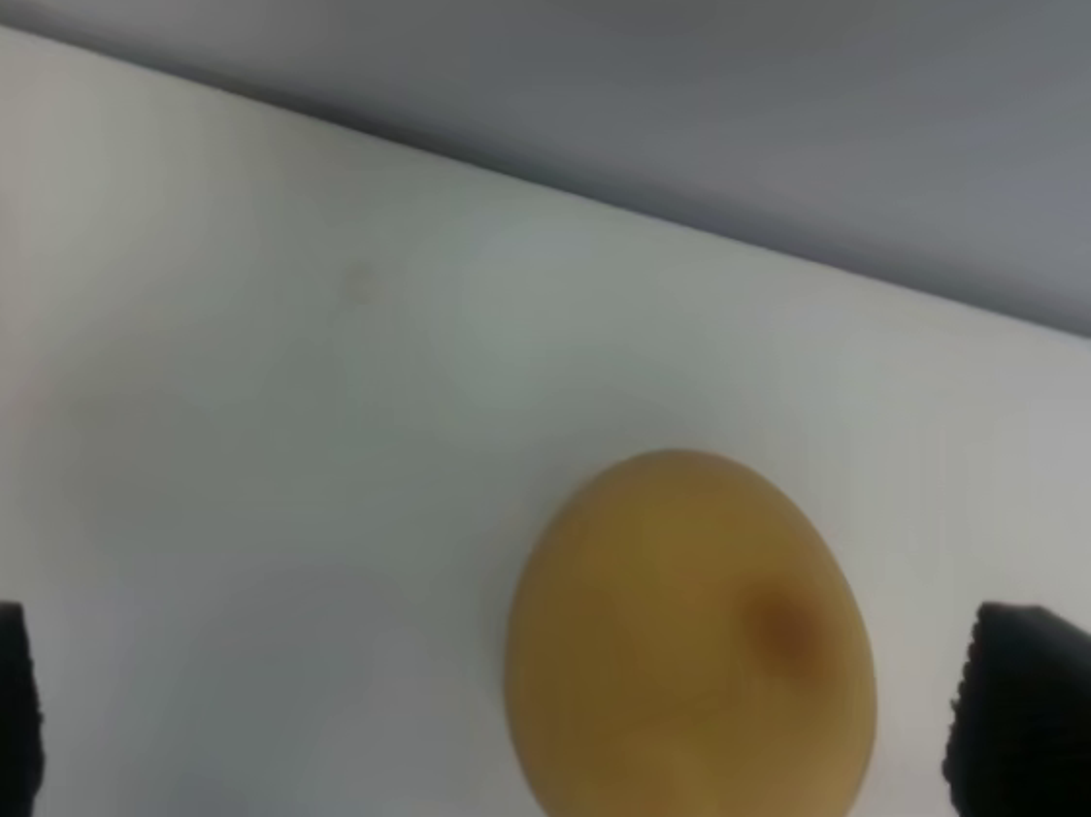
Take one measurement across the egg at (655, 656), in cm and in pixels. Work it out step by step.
Actual size ≈ 5.8 cm
Edges: (507, 656), (870, 656)
Size in the image = 870 − 507 = 363 px
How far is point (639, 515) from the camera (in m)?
0.183
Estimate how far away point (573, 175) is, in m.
0.269
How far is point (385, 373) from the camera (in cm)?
25.7
